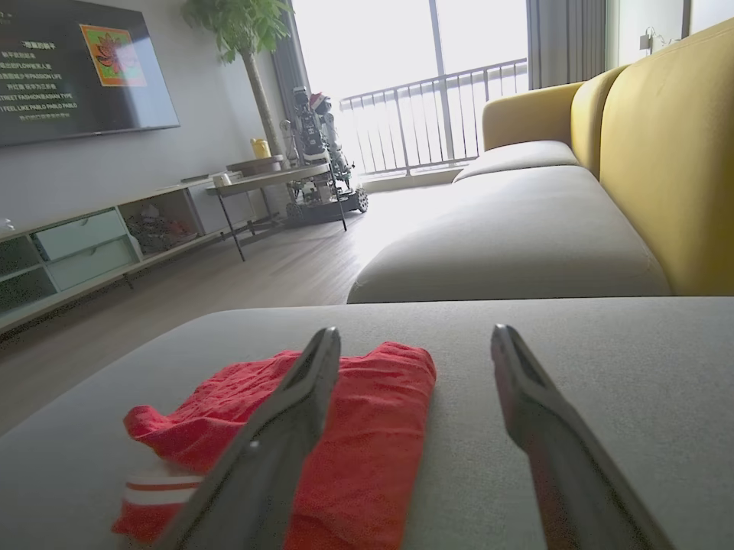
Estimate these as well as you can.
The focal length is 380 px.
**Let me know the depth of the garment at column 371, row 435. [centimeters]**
23.9 centimeters or so.

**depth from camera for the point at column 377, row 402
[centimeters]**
Depth: 25.4 centimeters.

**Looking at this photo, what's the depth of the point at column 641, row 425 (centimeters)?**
The depth is 23.2 centimeters.

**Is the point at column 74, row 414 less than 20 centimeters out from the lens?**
nope

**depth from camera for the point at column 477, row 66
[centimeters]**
316.2 centimeters from the camera.

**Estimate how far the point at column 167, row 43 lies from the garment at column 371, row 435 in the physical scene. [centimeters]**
It comes to 331.5 centimeters.

